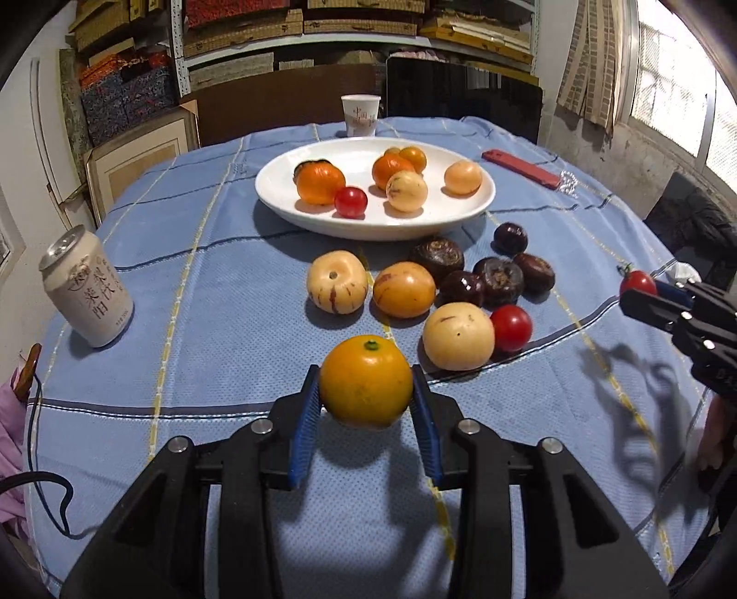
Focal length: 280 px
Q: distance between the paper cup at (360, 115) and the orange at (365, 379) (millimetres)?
~492mm
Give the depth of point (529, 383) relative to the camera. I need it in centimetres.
~15.4cm
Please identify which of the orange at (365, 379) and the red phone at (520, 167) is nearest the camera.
The orange
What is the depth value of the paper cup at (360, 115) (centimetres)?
~42.7cm
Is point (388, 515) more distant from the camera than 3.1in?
Yes
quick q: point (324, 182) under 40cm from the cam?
Yes
